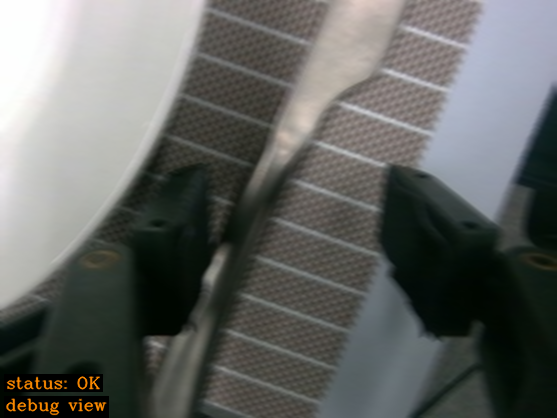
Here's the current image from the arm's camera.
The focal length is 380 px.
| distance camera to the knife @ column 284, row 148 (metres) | 0.11 |
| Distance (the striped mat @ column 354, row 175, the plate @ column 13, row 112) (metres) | 0.10 |
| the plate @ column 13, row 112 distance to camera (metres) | 0.10 |
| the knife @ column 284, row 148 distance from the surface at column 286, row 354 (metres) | 0.07 |
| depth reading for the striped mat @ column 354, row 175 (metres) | 0.11 |
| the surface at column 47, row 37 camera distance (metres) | 0.11 |
